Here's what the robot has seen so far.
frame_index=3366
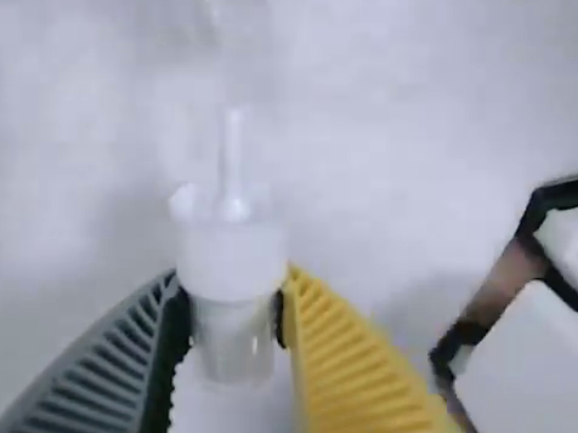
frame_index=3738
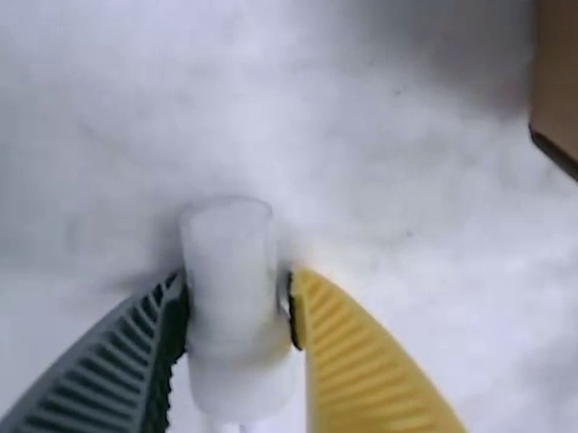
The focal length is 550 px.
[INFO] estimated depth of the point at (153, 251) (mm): 121
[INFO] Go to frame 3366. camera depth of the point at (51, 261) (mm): 155
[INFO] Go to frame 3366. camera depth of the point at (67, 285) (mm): 159
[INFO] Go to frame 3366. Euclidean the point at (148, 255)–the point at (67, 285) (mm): 26
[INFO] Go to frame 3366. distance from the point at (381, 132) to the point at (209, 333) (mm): 74
